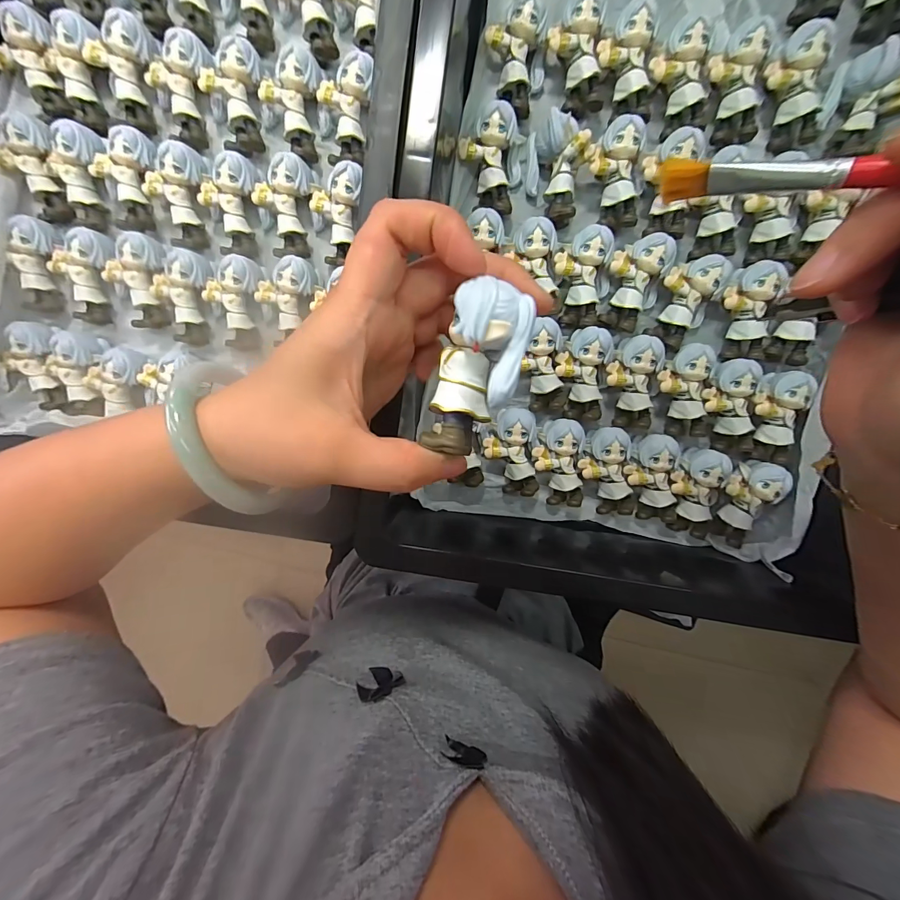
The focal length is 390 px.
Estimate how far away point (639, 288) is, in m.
0.251
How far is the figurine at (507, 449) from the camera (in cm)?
28.2
